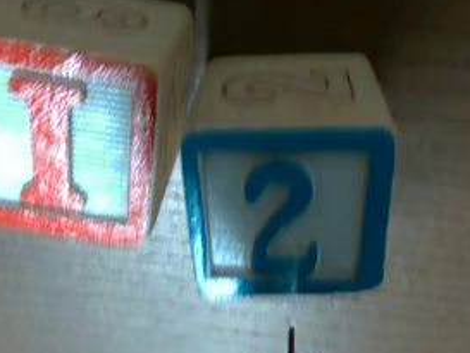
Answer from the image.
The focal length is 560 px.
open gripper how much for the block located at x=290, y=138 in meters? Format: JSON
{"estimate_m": 0.028}
